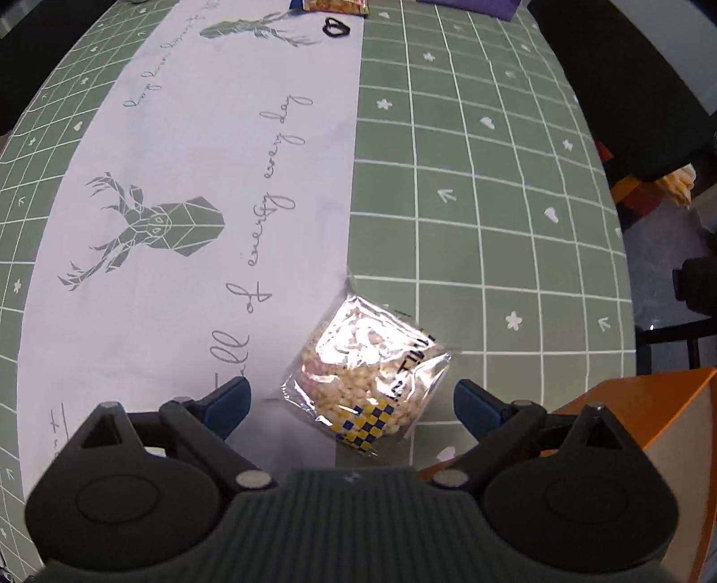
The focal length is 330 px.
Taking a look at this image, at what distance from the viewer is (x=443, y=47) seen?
0.29m

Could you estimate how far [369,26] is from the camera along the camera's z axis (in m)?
0.29

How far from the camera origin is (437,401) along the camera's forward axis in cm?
20.7

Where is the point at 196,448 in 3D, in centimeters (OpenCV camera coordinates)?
(-3.6, 3.4, 6.6)

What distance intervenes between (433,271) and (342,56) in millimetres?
241

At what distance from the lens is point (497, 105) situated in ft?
0.90

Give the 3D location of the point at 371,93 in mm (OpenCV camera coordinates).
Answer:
(16, -188, 262)

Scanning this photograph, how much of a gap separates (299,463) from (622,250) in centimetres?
33.9

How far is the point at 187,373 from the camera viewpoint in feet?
0.65

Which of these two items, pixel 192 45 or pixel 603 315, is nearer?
pixel 603 315

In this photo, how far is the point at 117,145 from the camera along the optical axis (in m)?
0.23

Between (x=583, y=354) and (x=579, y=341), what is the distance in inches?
0.43

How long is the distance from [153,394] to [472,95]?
380 millimetres

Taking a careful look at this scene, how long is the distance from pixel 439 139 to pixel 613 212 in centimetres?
19.7

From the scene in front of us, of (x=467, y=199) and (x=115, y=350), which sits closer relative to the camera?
(x=115, y=350)

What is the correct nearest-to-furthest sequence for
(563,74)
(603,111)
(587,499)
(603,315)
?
(587,499) → (603,315) → (563,74) → (603,111)

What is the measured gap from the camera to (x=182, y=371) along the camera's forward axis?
0.20m

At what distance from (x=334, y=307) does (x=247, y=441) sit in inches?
4.09

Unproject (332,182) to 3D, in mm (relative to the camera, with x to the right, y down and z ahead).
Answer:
(-16, -88, 237)

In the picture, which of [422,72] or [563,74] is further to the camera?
[563,74]

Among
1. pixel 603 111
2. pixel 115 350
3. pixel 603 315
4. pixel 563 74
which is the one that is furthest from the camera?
pixel 603 111

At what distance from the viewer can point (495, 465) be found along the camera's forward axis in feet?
0.20

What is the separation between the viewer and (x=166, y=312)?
0.677 ft
